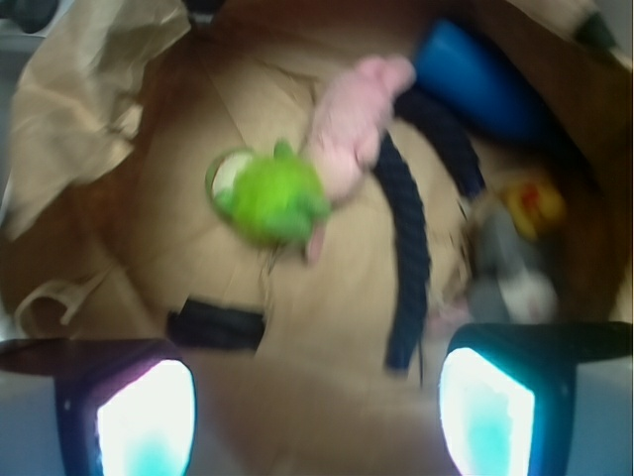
<question>Along the viewing direction, how far away is the point at (439, 93)? [cm]</question>
<answer>Around 17.5 centimeters</answer>
<question>Along the viewing direction, how far away is the point at (505, 212)? [cm]</question>
<answer>Around 17.0 centimeters</answer>
<question>Along the viewing direction, how far away is the point at (395, 291)? [cm]</question>
<answer>Around 19.6 centimeters</answer>
<question>Along the viewing direction, how far away is the point at (508, 245)? [cm]</question>
<answer>Around 16.3 centimeters</answer>
<question>Along the viewing direction, how far away is the point at (270, 108)? [cm]</question>
<answer>Around 19.4 centimeters</answer>
<question>Along the viewing direction, how far away is the point at (438, 261)? [cm]</question>
<answer>Around 19.4 centimeters</answer>
<question>The point at (497, 299) is how far from the camera? [cm]</question>
<answer>Around 16.0 centimeters</answer>
